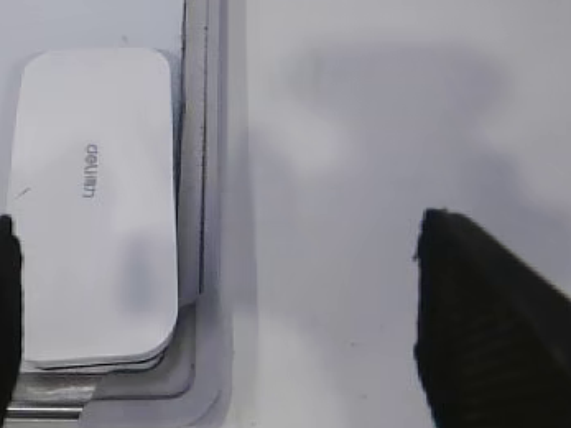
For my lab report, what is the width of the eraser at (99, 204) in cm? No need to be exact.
6 centimetres.
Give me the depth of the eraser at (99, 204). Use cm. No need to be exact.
29 centimetres.
